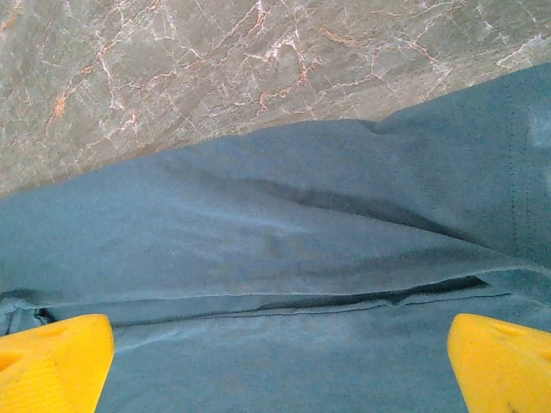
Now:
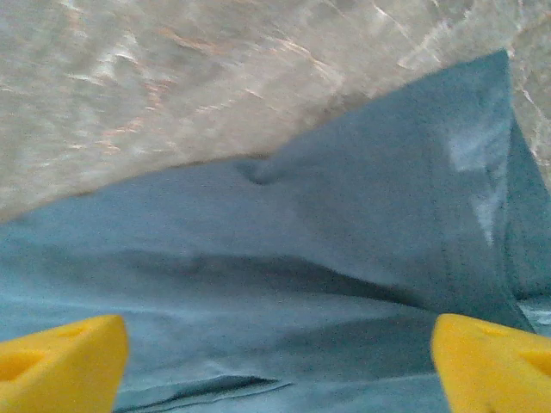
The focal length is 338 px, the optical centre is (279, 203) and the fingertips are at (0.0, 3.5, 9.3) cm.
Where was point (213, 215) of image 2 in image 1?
[333, 157]
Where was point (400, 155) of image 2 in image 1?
[488, 127]
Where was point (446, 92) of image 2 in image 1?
[533, 83]
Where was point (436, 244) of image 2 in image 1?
[506, 202]
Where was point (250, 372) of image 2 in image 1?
[331, 289]
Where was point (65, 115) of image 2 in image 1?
[237, 82]
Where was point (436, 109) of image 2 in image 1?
[523, 94]
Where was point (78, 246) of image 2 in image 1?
[227, 171]
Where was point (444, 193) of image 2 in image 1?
[519, 162]
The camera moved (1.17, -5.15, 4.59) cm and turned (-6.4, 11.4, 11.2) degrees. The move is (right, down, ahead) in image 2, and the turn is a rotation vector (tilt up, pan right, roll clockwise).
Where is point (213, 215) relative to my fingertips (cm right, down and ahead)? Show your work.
In image 1: (333, 157)
Lens distortion: small
With the camera's turn undone = (333, 157) rotated by (6.4, -11.4, -11.2) degrees = (252, 115)
Parallax in y = 115 - 215 = -100 px
Pixels from centre = 115 - 203 = -88 px
Depth = (focal length * move down - pixels from centre * move ahead) / parallax = (338 * (-5.15) - (-88) * 4.59) / (-100) = (-1740.7 - (-403.92)) / (-100) = -1336.78 / (-100) = 13.4 cm
Right of the camera = (x - centre x) * depth / focal length = (213 - 279) * 13.4 / 338 = -2.6 cm
Down from the camera = (y - centre y) * depth / focal length = (215 - 203) * 13.4 / 338 = 0.5 cm
From the fingertips = (right, down, depth) - fingertips = (-2.6, 0.5, 13.4) - (0.0, 3.5, 9.3) = (-2.6, -3.0, 4.1) cm
Would closing now pinch that exact spot? no
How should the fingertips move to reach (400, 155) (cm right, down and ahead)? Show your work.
In image 1: (488, 127)
Lens distortion: small
With the camera's turn undone = (488, 127) rotated by (6.4, -11.4, -11.2) degrees = (390, 64)
Parallax in y = 64 - 155 = -91 px
Pixels from centre = 64 - 203 = -139 px
Depth = (focal length * move down - pixels from centre * move ahead) / parallax = (338 * (-5.15) - (-139) * 4.59) / (-91) = (-1740.7 - (-638.01)) / (-91) = -1102.69 / (-91) = 12.1 cm
Right of the camera = (x - centre x) * depth / focal length = (400 - 279) * 12.1 / 338 = 4.3 cm
Down from the camera = (y - centre y) * depth / focal length = (155 - 203) * 12.1 / 338 = -1.7 cm
From the fingertips = (right, down, depth) - fingertips = (4.3, -1.7, 12.1) - (0.0, 3.5, 9.3) = (4.3, -5.2, 2.8) cm
Would closing now pinch that exact spot? no
